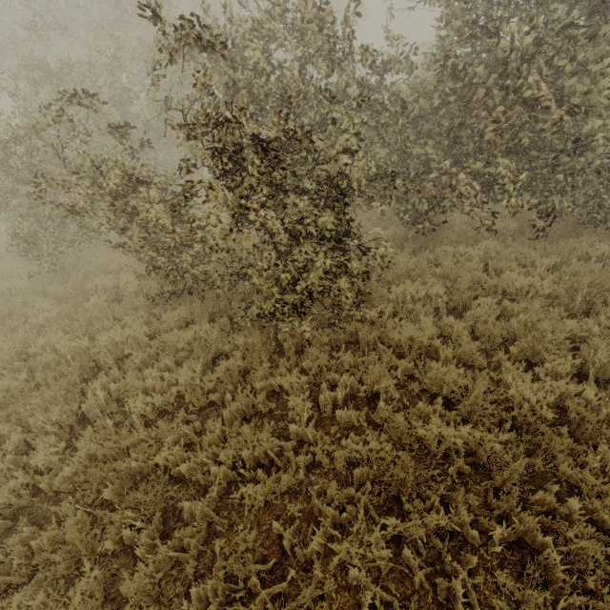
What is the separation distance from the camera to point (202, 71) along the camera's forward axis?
2.56 m

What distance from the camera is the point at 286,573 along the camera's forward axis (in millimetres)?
3082

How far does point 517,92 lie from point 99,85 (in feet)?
32.9

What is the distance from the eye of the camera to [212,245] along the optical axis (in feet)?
11.4

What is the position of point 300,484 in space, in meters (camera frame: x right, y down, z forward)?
(-0.05, 2.20, 3.74)

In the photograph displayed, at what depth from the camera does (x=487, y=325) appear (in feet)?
16.8

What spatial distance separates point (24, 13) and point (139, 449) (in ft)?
50.8

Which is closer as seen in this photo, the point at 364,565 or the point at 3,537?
the point at 364,565

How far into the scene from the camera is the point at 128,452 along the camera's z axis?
4.33 meters

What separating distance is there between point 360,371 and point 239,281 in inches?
150

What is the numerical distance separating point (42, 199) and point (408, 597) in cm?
621

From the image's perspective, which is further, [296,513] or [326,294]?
[326,294]

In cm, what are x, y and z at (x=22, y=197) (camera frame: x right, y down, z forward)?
(-694, -263, 749)

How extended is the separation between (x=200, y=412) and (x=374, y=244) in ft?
18.1

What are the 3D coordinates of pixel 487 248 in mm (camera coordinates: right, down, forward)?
(4264, -1325, 7125)

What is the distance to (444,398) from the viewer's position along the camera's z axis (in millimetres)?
4488

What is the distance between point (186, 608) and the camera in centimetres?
274

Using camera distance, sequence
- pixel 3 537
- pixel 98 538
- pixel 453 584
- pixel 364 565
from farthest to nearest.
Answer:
pixel 3 537, pixel 98 538, pixel 364 565, pixel 453 584

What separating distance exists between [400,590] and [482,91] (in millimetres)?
6936

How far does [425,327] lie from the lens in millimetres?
4738

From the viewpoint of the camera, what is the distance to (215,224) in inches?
140

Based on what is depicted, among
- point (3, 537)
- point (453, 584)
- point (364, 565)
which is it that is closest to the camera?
point (453, 584)

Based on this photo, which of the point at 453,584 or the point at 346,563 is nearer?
the point at 453,584
